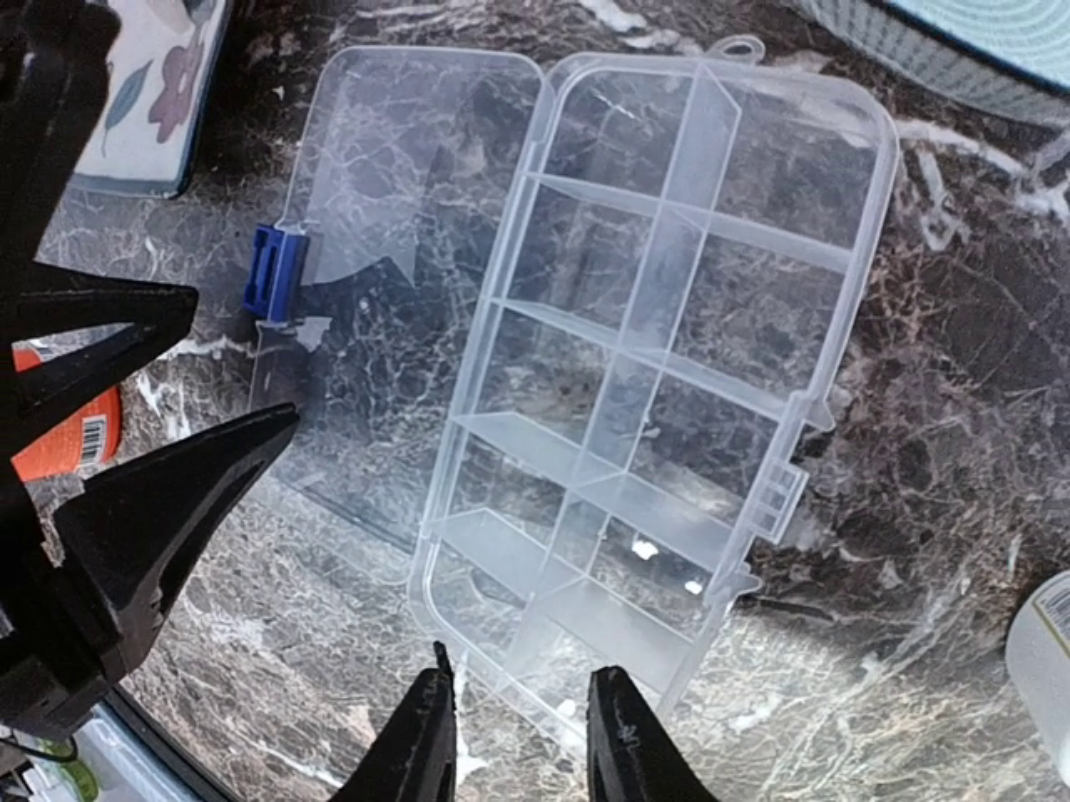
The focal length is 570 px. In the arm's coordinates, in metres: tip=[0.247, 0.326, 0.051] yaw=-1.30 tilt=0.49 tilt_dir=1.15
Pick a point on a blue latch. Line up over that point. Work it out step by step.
Blue latch: at (273, 271)
Where the gripper would land: (583, 601)
Gap right in the image ≈ -0.084 m
Gap up in the image ≈ 0.080 m
Image right, in the arm's axes = (cos(yaw), sin(yaw)) = (cos(-1.30), sin(-1.30)) = (0.267, -0.964)
Image up, in the arm's axes = (-sin(yaw), cos(yaw)) = (0.964, 0.267)
Move = gap right × image right + gap up × image up = -0.084 × (0.267, -0.964) + 0.080 × (0.964, 0.267) = (0.055, 0.102) m
New position = tip + move = (0.247, 0.326) + (0.055, 0.102) = (0.302, 0.428) m
Length of the move = √(0.055² + 0.102²) = 0.116 m
Lined up to begin with (within 0.02 m)? 0.116 ≥ 0.02, so no
